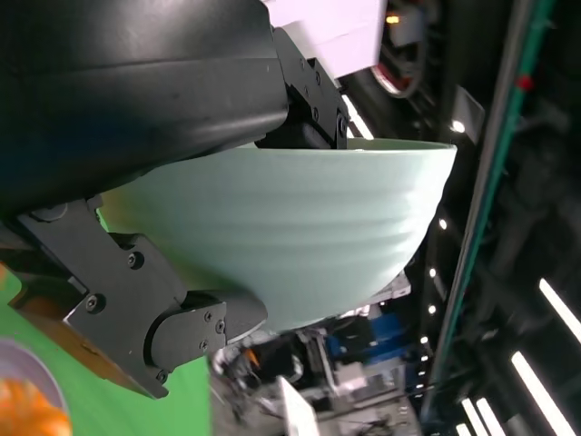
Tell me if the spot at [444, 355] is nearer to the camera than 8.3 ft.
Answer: No
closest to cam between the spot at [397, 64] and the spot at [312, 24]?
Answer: spot at [312, 24]
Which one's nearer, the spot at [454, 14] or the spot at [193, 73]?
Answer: spot at [193, 73]
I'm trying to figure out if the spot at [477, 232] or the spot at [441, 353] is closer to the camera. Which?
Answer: spot at [477, 232]
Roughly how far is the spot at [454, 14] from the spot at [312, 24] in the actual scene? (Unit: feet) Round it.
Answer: 8
